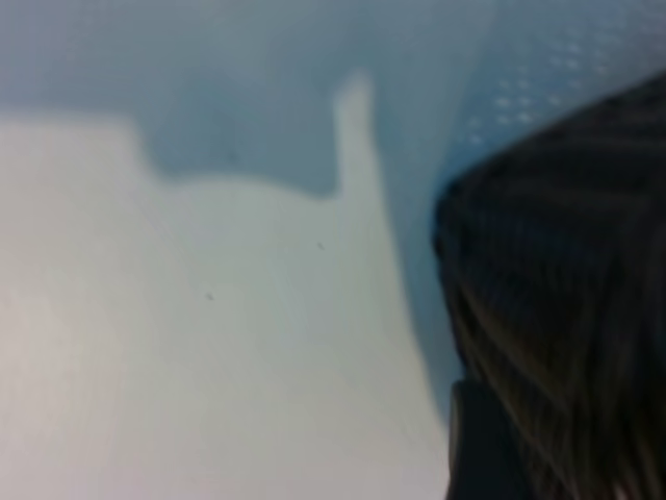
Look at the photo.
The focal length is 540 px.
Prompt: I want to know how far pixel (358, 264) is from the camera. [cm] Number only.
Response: 17.6

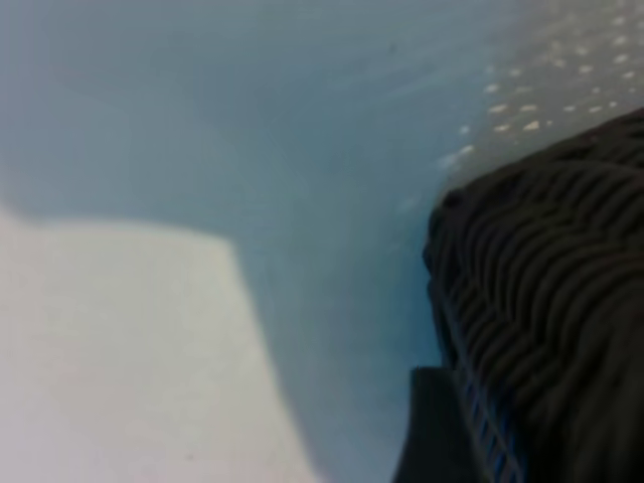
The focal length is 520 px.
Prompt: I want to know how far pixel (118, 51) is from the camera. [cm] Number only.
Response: 11.5

